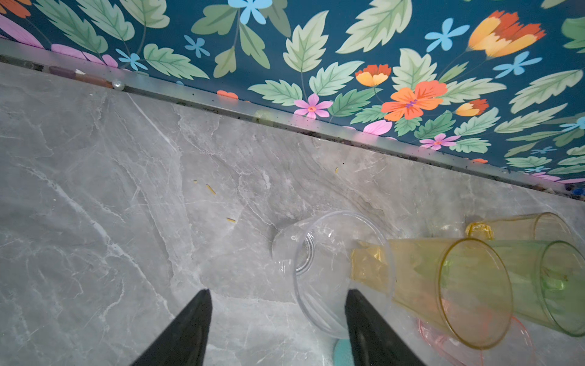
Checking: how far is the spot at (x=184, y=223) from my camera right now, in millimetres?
Roughly 259 mm.
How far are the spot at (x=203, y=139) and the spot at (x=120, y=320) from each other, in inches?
They're about 8.6 in apart.
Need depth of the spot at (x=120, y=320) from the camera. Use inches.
Roughly 9.0 in.
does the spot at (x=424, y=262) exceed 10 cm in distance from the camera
yes
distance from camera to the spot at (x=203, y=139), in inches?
The depth is 11.1 in.
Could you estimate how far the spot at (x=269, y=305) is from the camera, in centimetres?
It's 26.6 cm away.
